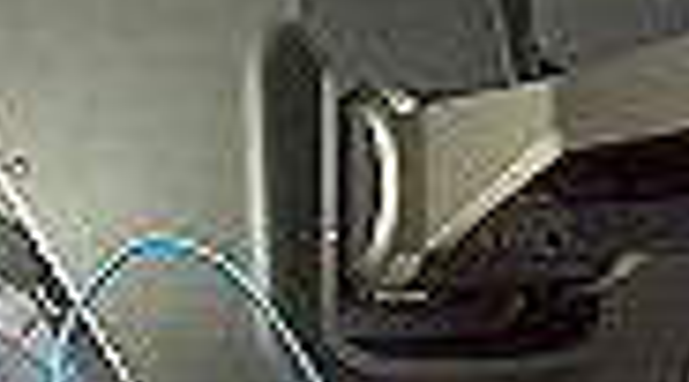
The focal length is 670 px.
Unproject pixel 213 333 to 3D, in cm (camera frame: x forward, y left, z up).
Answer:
(38.7, 7.7, -8.4)

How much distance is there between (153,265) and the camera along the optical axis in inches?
14.93

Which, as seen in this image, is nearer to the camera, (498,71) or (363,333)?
(363,333)

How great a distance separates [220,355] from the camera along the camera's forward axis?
15.20 inches

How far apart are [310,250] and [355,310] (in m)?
0.080

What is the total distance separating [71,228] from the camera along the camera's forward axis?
36.3cm

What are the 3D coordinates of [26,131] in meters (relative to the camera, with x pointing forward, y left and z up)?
(0.366, 0.183, 0.035)

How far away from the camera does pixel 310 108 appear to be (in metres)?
0.420

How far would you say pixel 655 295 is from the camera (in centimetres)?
52.9

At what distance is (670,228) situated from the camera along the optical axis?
256 millimetres

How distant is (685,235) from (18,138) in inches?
12.82

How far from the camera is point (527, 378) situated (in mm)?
469

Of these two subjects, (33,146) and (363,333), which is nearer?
(33,146)

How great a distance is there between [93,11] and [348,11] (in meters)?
0.197

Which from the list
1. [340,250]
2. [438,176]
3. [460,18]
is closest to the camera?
[438,176]

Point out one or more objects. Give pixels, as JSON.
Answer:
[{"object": "blue cable", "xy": [168, 243]}]

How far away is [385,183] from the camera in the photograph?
0.366m

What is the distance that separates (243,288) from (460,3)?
0.306 m
